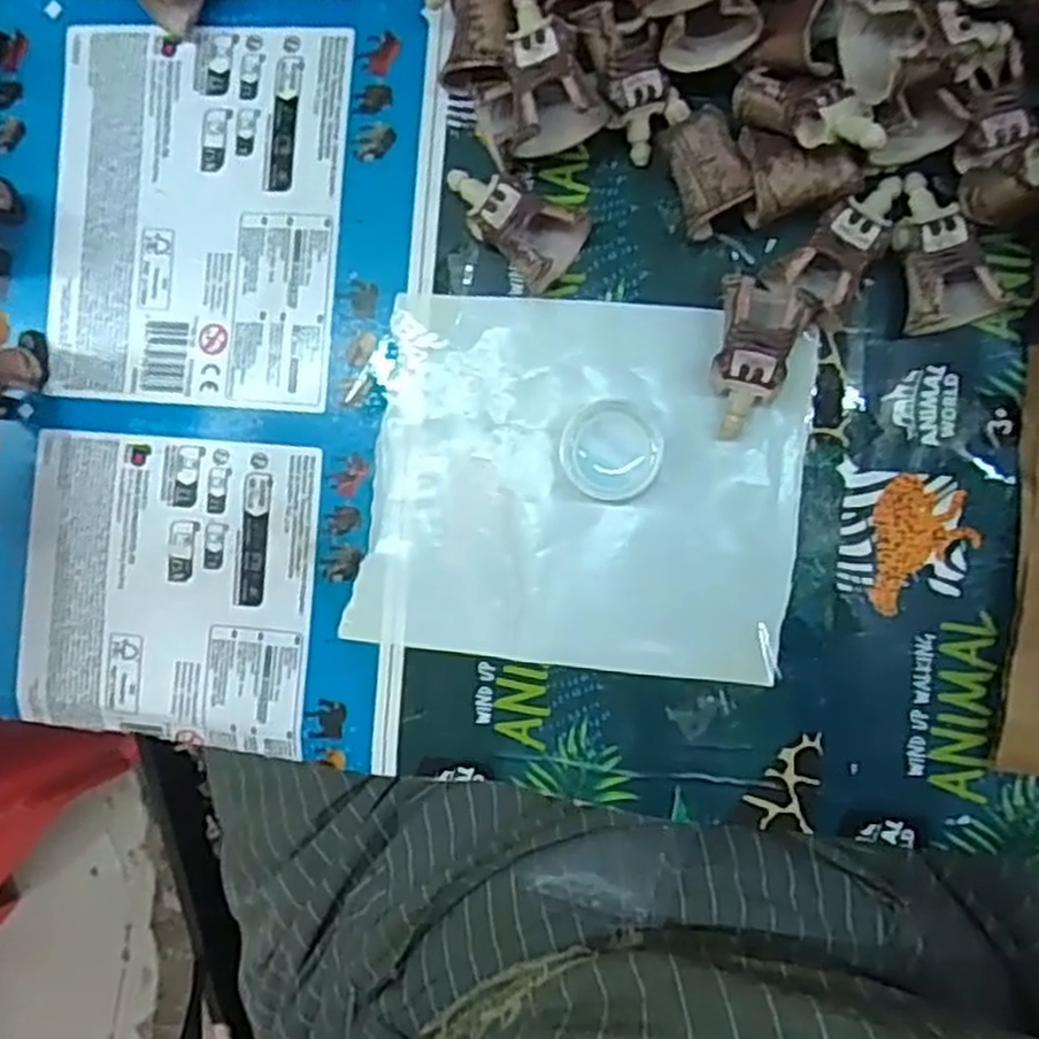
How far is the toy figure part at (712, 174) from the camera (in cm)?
28.7
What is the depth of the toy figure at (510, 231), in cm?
29.5
